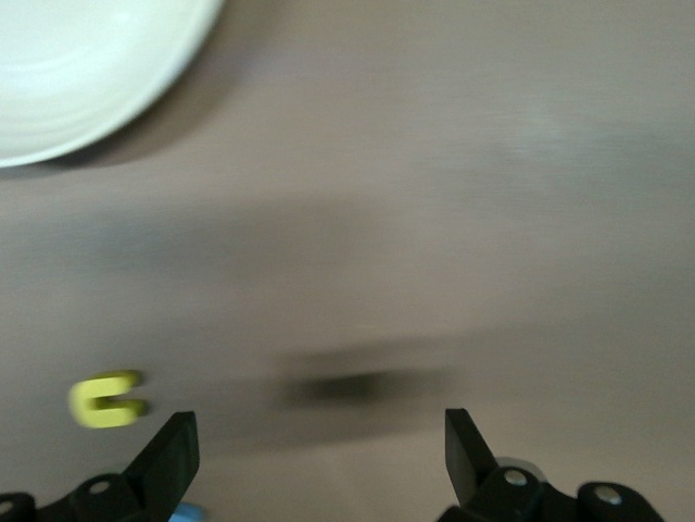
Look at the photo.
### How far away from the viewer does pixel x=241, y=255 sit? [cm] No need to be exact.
18 cm.

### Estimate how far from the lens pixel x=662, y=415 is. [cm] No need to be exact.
20 cm.

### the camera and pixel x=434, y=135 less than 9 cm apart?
No.

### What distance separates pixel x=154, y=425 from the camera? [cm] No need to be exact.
20 cm.

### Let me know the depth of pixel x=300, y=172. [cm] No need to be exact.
18 cm.

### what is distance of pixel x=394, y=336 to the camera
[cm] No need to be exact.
19 cm.

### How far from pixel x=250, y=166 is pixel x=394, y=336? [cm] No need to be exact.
10 cm.

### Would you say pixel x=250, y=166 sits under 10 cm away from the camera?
No.

